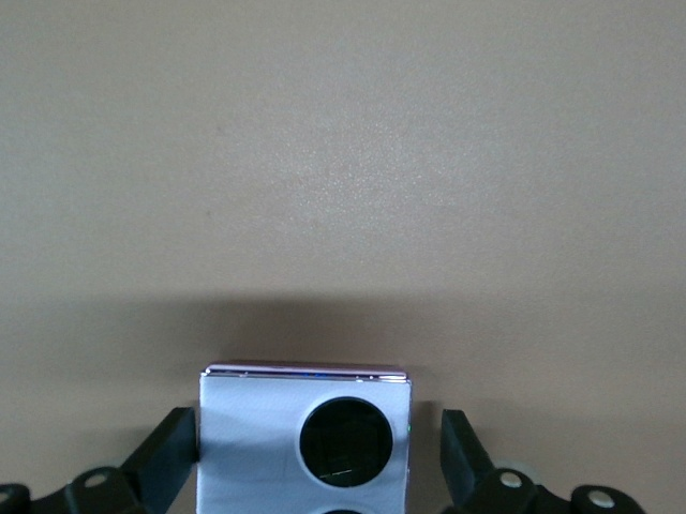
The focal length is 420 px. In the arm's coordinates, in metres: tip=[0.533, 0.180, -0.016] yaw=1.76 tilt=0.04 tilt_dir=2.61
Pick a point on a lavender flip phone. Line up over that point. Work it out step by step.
Lavender flip phone: pixel (306, 439)
Spot straight below the gripper: (320, 418)
Gap right in the image ≈ -0.004 m
Gap up in the image ≈ 0.003 m
Image right, in the arm's axes = (cos(yaw), sin(yaw)) = (cos(1.76), sin(1.76)) = (-0.188, 0.982)
Image up, in the arm's axes = (-sin(yaw), cos(yaw)) = (-0.982, -0.188)
Move = gap right · image right + gap up · image up = -0.004 · (-0.188, 0.982) + 0.003 · (-0.982, -0.188) = (-0.002, -0.004) m
Target = tip + move = (0.533, 0.180) + (-0.002, -0.004) = (0.531, 0.176) m
Length of the move = √((-0.002)² + (-0.004)²) = 0.004 m
Lined up before moving (within 0.02 m)? 0.004 < 0.02, so yes
